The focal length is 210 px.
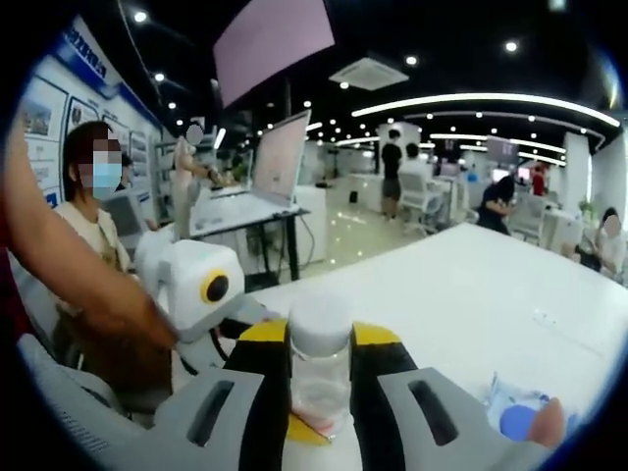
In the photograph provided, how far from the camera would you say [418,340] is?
262 mm

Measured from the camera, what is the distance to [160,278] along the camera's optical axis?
0.365 ft

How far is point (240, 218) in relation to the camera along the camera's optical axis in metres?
0.455

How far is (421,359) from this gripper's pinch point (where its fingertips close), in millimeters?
205

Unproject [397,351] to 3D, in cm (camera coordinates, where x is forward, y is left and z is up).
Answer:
(7.7, -3.5, -5.4)

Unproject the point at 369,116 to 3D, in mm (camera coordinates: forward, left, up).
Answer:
(4445, -1245, 2820)

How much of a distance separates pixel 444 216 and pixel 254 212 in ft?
11.297

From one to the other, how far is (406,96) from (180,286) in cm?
480.0

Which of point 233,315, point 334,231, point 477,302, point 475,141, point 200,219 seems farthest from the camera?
point 475,141

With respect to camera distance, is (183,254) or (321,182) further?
(321,182)

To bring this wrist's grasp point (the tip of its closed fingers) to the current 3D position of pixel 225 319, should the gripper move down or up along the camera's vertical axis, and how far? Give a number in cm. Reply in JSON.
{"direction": "down", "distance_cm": 2.1}

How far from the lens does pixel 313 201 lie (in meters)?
1.895

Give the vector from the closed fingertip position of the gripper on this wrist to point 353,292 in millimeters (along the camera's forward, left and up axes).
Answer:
(275, -59, -68)

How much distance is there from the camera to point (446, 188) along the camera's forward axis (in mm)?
2975

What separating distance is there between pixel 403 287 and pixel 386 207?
3335mm

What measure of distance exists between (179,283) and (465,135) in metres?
5.784

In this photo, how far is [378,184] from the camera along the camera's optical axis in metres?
4.055

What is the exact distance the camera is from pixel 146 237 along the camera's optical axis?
4.55 inches

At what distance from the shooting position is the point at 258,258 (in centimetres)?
184.2

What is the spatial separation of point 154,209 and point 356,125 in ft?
15.877

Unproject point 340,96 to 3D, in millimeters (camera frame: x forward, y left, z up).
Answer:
(3896, -496, 2976)

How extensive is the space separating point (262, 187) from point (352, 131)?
4662mm

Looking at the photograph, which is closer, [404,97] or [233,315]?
[233,315]

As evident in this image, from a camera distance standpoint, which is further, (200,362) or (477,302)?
(477,302)

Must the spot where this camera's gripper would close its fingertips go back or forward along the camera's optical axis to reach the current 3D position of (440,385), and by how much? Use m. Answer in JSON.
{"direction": "back", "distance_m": 0.081}

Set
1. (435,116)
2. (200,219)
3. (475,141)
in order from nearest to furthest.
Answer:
(200,219) → (475,141) → (435,116)

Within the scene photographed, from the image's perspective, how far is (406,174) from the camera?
8.778 feet
